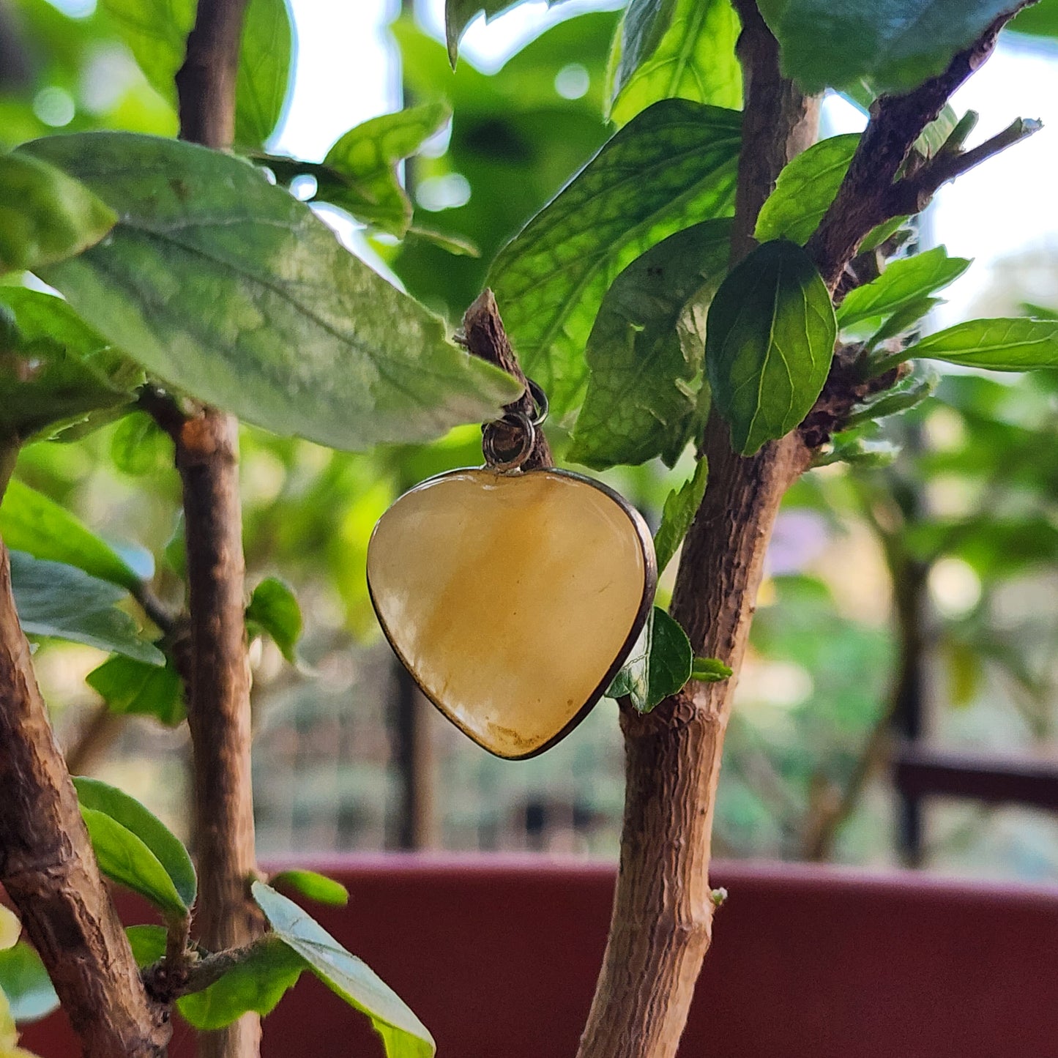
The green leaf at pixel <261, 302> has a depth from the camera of 0.108 m.
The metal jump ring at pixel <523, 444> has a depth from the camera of 0.142 m.
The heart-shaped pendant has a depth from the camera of 0.138 m.
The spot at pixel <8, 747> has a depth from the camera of 0.117 m.
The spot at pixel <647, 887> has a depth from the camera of 0.144 m.
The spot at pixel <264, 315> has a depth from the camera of 0.108 m.
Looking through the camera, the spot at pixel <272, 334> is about 0.108 m away.
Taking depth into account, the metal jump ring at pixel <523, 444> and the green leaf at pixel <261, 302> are 0.039 m apart.
